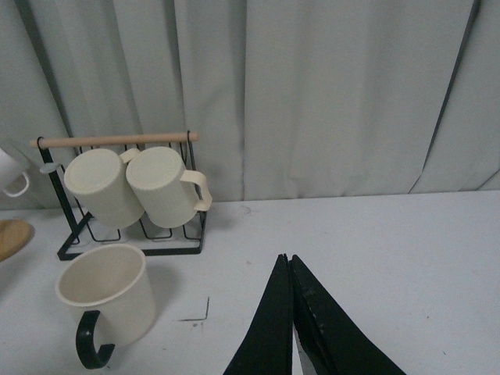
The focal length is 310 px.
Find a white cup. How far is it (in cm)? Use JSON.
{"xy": [94, 176], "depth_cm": 39.6}
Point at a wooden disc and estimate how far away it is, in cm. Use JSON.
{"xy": [14, 230], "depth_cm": 53.9}
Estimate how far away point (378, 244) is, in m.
0.50
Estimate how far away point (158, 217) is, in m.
0.44
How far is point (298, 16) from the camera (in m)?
0.42
